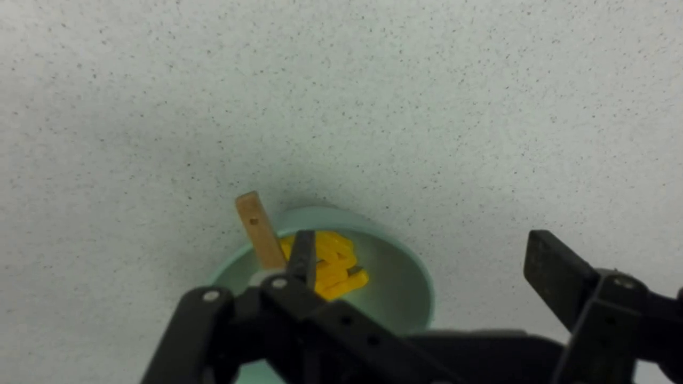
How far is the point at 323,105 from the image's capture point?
292mm

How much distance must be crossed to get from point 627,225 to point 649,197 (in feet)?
0.11

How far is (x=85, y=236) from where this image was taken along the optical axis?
313 mm

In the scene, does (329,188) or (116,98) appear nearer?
(116,98)

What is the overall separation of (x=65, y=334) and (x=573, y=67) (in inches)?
19.35

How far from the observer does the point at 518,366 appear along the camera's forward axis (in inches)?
3.36

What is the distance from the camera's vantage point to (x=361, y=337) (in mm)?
86

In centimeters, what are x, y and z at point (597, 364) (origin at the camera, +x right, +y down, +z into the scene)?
(4.9, 3.3, 7.5)

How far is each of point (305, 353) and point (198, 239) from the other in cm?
26.0

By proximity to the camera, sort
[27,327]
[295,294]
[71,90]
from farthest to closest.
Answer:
[27,327]
[71,90]
[295,294]

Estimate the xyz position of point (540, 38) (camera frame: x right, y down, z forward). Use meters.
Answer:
(0.147, -0.115, 0.291)

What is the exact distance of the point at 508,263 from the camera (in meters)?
0.40

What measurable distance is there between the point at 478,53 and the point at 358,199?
14.7 centimetres

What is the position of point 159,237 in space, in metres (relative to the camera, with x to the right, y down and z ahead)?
(-0.152, 0.037, 0.324)

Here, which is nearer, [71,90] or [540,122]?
[71,90]

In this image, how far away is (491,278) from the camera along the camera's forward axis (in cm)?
40.6

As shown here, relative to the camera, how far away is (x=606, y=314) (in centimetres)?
9.3

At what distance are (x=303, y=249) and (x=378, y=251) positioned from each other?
203 mm

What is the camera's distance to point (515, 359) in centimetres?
8.7

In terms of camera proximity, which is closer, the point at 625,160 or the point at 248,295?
the point at 248,295

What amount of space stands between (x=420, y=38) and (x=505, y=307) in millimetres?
306

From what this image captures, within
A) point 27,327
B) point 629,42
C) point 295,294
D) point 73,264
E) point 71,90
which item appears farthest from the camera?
point 27,327

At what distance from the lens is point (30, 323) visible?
1.129 ft
